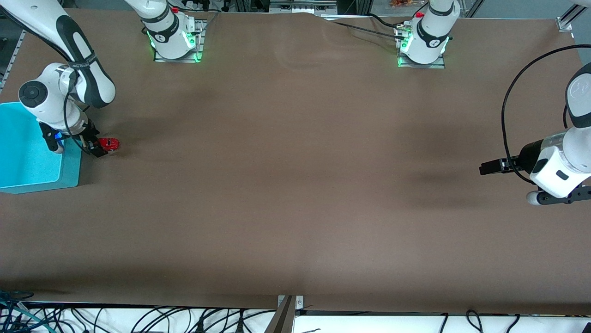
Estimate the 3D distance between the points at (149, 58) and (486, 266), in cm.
148.7
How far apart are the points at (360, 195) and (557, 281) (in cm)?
68.8
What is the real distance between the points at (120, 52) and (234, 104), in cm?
55.3
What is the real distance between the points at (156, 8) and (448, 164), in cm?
117.6
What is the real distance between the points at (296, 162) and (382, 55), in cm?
59.3
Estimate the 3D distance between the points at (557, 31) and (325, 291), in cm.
148.1
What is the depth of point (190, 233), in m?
1.028
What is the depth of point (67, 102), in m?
0.850
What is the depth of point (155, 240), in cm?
101.8
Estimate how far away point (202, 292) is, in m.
0.969
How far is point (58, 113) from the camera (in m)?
0.827
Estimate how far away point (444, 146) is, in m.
1.131
